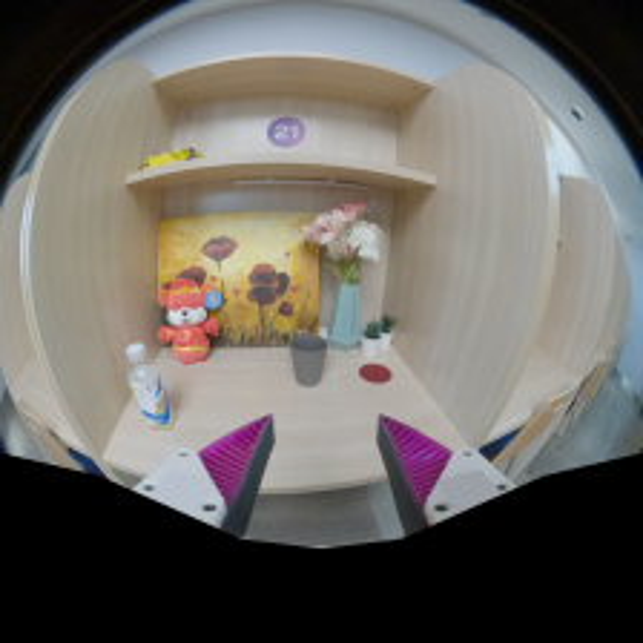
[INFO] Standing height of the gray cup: 10.5 cm
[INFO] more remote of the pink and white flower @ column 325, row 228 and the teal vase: the teal vase
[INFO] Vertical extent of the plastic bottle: 17.8 cm
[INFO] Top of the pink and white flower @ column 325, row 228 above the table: 39.3 cm
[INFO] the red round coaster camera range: 64.6 cm
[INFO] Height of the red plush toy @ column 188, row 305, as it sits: 20.9 cm
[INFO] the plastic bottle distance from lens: 35.6 cm
